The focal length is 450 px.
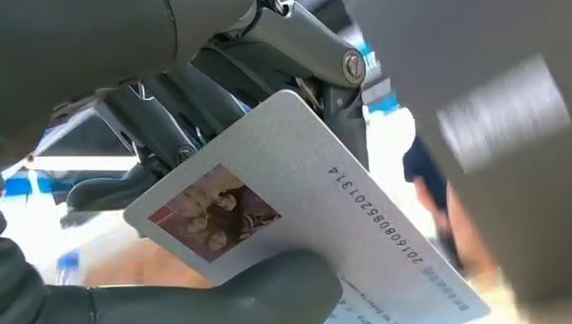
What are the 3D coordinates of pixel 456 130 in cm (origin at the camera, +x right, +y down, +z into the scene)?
(9.9, -1.8, 25.5)

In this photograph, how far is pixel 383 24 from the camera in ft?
0.807

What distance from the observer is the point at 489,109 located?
244 millimetres

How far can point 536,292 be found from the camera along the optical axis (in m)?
0.277

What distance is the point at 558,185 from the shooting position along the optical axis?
0.246m

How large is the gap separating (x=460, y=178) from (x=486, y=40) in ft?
0.267

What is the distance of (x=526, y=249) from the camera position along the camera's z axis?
26.8cm

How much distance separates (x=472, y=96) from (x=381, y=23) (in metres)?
0.064

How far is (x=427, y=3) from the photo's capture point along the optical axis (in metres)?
0.234

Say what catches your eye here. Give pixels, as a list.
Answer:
- ID card [317,222]

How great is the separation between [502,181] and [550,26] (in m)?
0.089

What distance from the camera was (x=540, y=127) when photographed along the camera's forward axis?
0.238m

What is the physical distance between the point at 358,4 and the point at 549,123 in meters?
0.123

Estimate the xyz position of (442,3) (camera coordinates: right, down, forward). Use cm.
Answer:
(8.1, -8.2, 23.1)

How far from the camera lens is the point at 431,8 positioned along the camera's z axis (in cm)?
23.4
